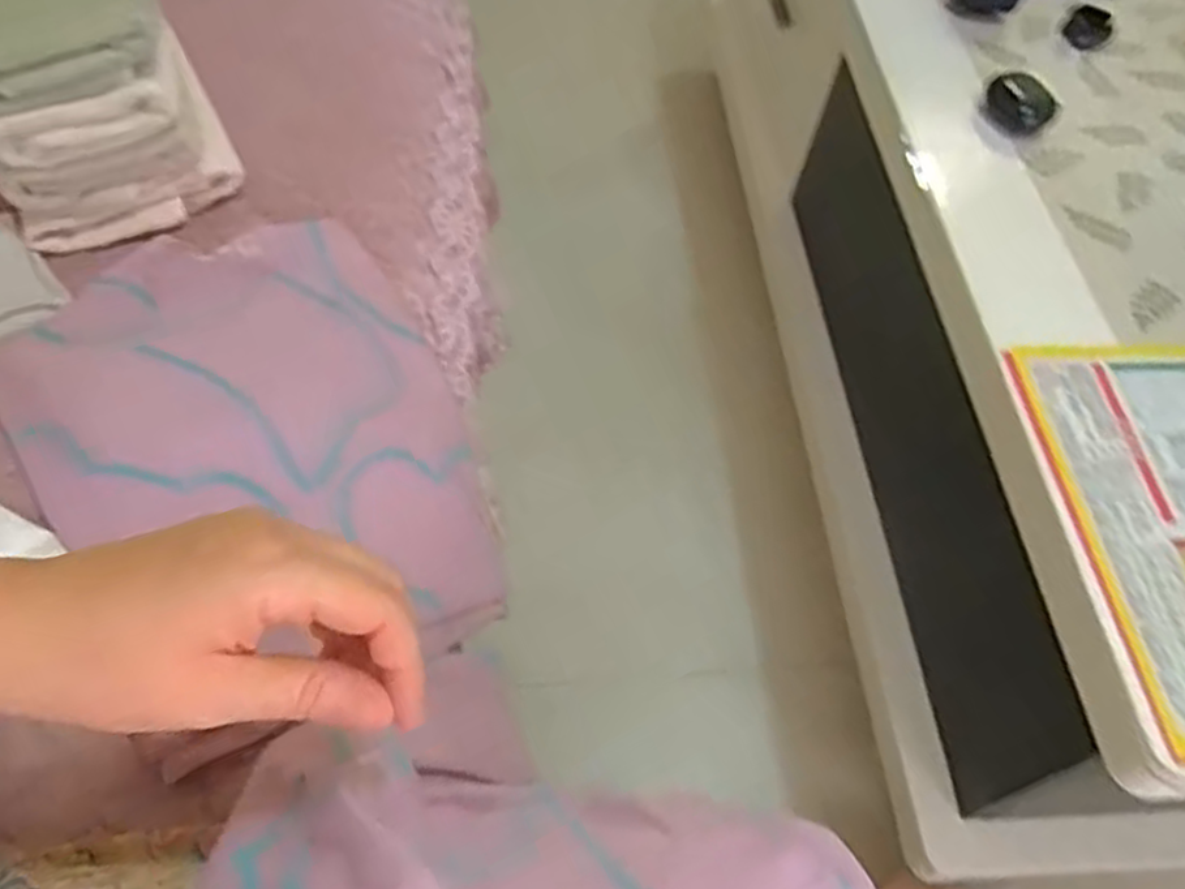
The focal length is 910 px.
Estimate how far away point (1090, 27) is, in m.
0.774
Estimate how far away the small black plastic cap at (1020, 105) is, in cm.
72.3
